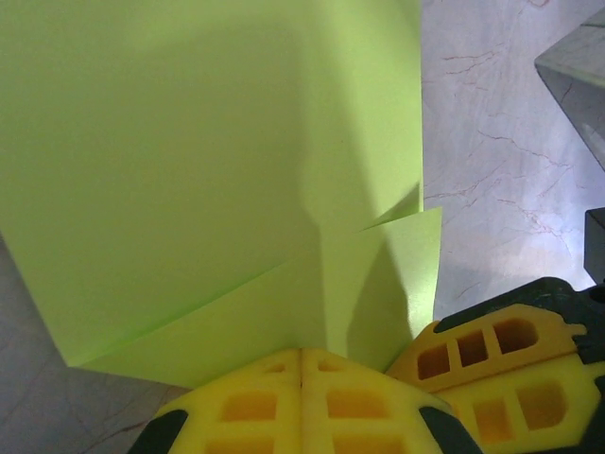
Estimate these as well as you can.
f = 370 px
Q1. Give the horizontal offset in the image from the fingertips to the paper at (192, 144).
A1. Left: 0.020m

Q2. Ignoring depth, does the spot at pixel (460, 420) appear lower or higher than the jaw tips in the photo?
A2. Lower

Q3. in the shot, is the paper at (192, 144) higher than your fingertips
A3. Yes

